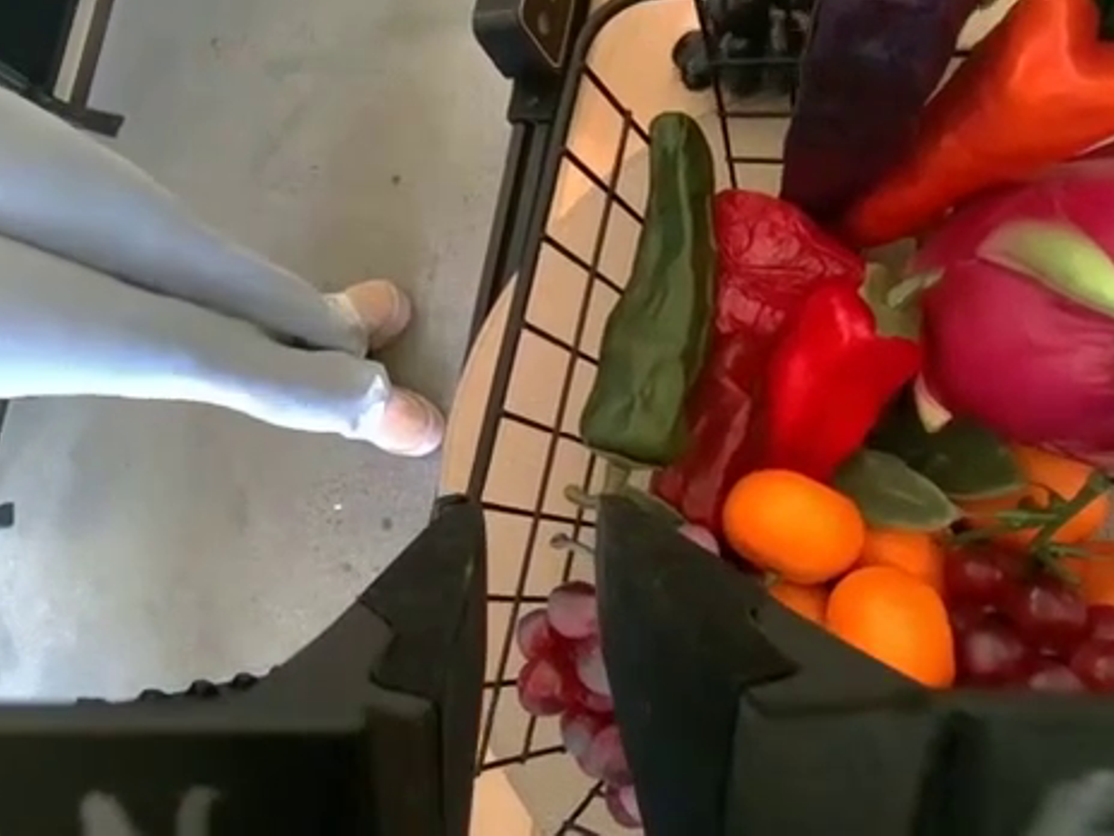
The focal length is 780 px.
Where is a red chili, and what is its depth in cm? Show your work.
Pixel: (841, 368)
Opposite edges: (762, 465), (873, 320)
Size in pixels = √((873 − 762)² + (465 − 320)²) = 183 px
Physical size ≈ 5.9 cm
Distance = focal length × physical size / size in pixels = 780 × 5.9 / 183 = 25.1 cm
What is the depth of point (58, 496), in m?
1.521
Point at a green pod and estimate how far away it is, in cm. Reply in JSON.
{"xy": [656, 342], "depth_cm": 25.4}
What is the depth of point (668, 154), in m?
0.275
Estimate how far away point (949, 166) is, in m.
0.224
